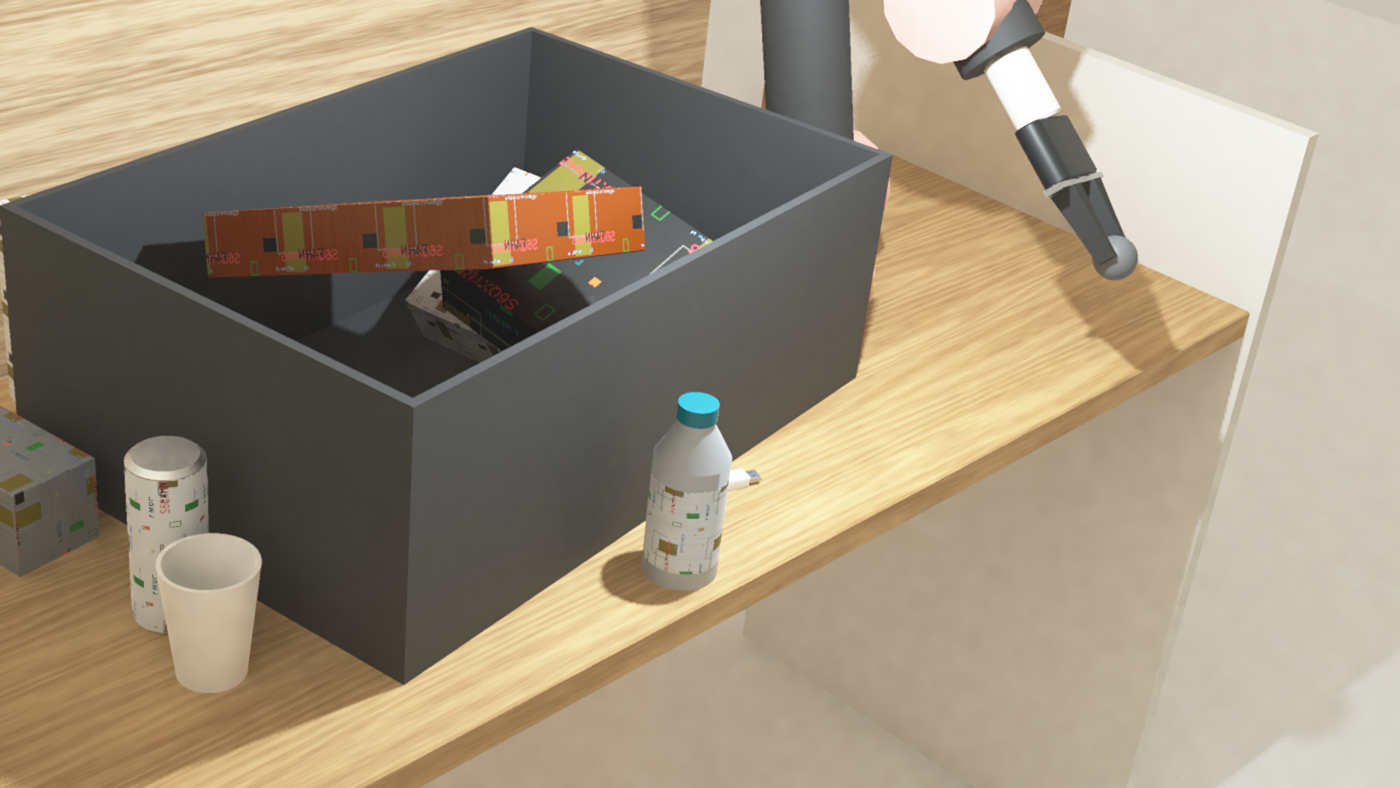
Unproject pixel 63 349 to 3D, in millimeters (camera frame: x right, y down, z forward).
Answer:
(-464, -32, 1403)

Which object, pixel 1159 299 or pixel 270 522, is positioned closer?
pixel 270 522

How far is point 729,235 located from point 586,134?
39.9 centimetres

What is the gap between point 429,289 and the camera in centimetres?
168.6

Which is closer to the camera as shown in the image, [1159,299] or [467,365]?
[467,365]

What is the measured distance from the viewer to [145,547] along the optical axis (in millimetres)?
1291

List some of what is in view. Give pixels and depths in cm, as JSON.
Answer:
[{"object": "bottle", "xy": [687, 498], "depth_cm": 139.8}, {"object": "ball", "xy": [1119, 262], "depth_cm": 168.3}]

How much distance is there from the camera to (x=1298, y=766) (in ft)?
8.366

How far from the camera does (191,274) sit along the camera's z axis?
5.119 ft

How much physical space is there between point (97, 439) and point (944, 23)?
0.792 metres

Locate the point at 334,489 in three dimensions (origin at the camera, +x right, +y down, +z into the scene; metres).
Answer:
(-0.242, 0.063, 1.277)

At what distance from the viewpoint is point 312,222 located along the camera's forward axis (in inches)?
56.07

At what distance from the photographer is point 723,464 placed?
1399 millimetres

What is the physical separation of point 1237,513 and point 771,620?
2.971 ft

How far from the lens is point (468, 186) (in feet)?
5.985

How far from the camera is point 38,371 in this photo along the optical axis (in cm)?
143.2

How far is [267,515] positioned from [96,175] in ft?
1.027

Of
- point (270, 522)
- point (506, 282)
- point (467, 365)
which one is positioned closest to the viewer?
point (270, 522)
